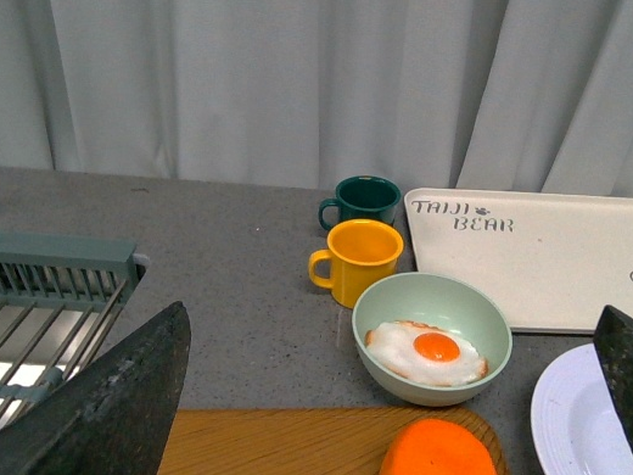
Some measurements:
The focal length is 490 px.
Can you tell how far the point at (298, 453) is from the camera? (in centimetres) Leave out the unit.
35.3

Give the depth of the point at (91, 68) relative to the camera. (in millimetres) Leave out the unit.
628

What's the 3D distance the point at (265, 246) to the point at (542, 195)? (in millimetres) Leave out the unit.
400

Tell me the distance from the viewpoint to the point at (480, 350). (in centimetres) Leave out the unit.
42.5

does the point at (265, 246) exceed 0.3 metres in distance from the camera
Yes

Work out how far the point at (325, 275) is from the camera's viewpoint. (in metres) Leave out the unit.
0.528

